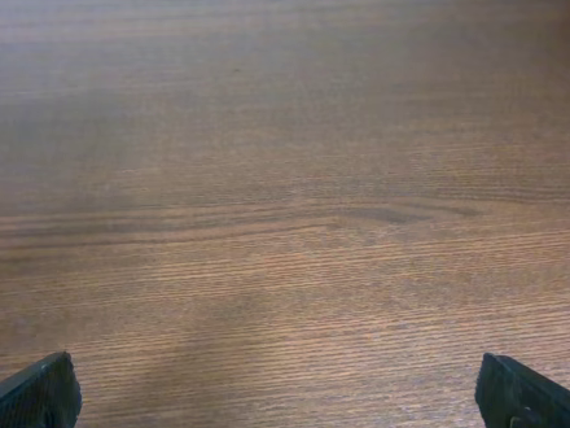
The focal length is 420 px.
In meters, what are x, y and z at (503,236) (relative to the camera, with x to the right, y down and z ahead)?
(0.143, 0.015, 0.275)

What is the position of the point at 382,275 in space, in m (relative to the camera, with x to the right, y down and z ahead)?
(0.059, 0.037, 0.253)

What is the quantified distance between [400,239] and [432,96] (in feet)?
0.56

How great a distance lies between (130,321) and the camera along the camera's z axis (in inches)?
9.04

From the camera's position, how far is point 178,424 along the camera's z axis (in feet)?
0.64

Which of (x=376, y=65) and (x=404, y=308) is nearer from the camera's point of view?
(x=404, y=308)

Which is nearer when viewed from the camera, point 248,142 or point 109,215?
point 109,215

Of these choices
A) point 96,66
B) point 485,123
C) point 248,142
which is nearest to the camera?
point 248,142

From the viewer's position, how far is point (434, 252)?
26.6 cm

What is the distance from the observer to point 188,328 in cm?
22.8

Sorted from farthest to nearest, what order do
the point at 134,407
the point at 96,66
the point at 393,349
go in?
the point at 96,66 → the point at 393,349 → the point at 134,407

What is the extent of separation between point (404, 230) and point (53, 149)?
0.27 meters

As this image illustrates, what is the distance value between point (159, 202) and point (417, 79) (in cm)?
26.4

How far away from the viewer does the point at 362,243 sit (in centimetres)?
26.9

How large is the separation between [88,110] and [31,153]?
6.1 centimetres

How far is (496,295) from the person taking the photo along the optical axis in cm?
24.7

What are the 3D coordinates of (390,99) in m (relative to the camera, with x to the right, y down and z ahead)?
(0.093, -0.101, 0.373)

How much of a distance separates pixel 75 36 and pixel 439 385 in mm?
458

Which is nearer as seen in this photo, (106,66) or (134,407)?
(134,407)

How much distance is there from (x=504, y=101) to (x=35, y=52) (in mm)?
448

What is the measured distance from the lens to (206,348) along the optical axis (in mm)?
221

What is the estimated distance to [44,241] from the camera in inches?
10.34

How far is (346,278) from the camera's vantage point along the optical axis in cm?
25.1
